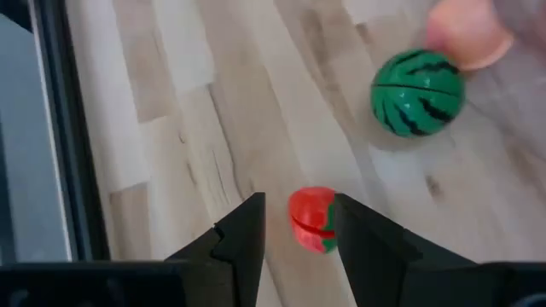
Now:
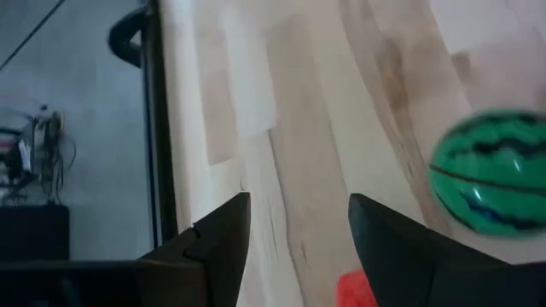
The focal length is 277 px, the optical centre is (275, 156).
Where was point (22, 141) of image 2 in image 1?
out of view
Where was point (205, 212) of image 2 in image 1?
[137, 171]
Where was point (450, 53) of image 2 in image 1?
[354, 24]
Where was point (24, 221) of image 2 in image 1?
out of view
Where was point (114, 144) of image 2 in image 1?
out of view
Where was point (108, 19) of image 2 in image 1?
out of view
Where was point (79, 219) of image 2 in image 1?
out of view
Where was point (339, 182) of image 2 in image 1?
[280, 122]
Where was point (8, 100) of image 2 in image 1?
out of view
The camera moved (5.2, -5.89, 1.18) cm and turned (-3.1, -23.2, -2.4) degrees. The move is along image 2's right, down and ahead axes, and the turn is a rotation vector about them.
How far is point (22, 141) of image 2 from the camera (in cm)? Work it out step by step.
Match in image 1: out of view, so can't triangulate
Depth ≈ 241.2 cm
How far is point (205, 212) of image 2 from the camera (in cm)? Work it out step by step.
Match in image 1: (137, 171)
Lens distortion: small
With the camera's turn undone = (137, 171) rotated by (3.1, 23.2, 2.4) degrees = (259, 152)
Shift in y = 152 - 212 = -60 px
Pixels from centre = 152 - 156 = -4 px
Depth = (focal length * move down - pixels from centre * move ahead) / shift = (277 * (-5.89) - (-4) * 1.18) / (-60) = (-1631.53 - (-4.72)) / (-60) = -1626.81 / (-60) = 27.1 cm
